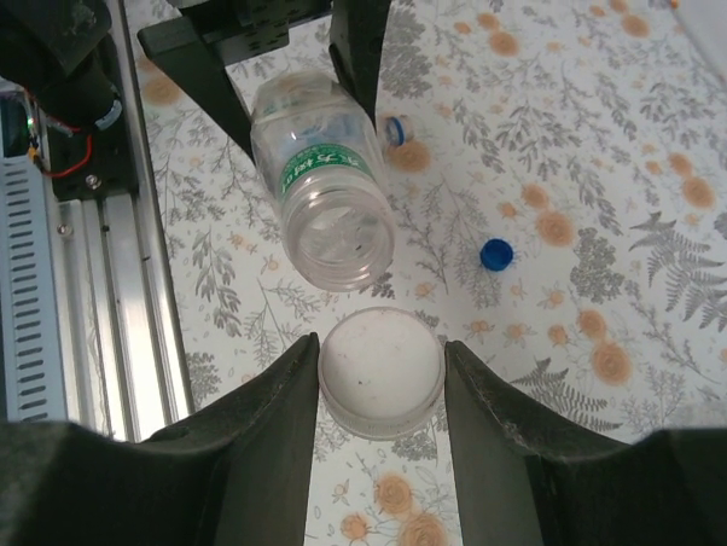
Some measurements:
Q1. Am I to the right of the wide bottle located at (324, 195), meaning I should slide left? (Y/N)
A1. Y

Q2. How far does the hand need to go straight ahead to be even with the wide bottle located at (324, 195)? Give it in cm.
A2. 5.4 centimeters

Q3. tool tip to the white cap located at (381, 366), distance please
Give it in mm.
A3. 6 millimeters

